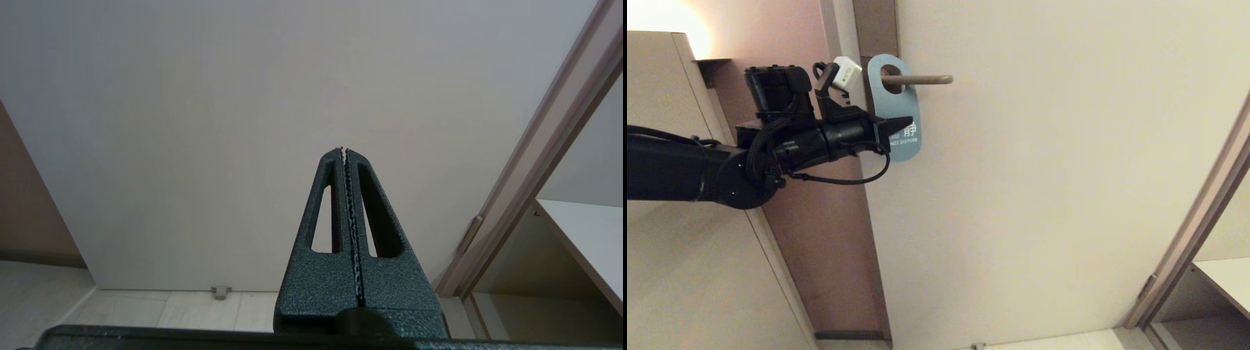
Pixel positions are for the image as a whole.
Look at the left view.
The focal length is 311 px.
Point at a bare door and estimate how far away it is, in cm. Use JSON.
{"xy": [193, 122], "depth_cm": 54.7}
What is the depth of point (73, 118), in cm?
53.8
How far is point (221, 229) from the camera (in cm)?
71.9
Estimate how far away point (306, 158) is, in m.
0.60
